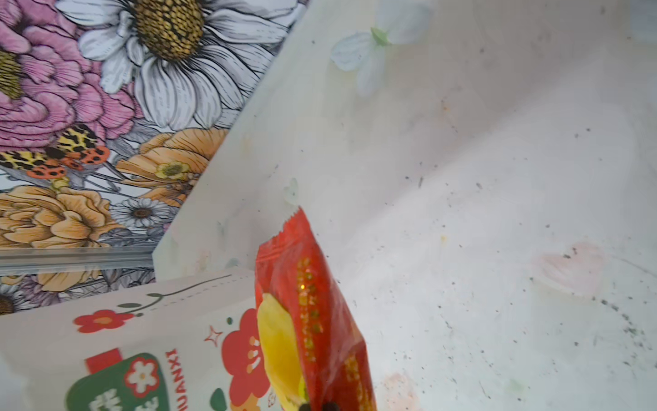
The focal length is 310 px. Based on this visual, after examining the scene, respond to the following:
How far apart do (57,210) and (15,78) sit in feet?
1.007

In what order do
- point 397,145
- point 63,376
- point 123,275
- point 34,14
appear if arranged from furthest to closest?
point 123,275, point 34,14, point 397,145, point 63,376

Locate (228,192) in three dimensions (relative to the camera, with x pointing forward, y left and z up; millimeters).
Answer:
(524, 172, 17)

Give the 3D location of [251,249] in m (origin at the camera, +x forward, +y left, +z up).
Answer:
(0.467, 0.120, -0.066)

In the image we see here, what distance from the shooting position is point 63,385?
0.559ft

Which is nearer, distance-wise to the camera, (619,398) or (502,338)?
(619,398)

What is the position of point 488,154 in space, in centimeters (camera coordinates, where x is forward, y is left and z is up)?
(24.3, -12.1, 3.4)

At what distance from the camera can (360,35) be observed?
0.341m

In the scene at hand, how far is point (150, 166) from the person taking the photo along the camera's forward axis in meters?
0.577

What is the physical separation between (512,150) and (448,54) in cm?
9.4

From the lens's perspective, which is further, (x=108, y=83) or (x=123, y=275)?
(x=123, y=275)

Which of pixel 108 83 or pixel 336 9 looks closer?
pixel 336 9

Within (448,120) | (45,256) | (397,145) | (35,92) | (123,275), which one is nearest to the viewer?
(448,120)

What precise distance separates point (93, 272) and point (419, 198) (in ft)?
2.749

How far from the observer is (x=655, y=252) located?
17.6cm

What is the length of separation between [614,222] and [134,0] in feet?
1.549

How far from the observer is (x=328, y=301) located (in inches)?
3.47

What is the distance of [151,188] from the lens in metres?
0.632

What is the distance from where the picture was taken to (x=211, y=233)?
56.4 cm

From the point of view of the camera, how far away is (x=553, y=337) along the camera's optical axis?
20.2 centimetres

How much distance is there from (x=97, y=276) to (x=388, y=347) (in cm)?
79.3

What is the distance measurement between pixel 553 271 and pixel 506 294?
0.108 feet

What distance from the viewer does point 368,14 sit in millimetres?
335
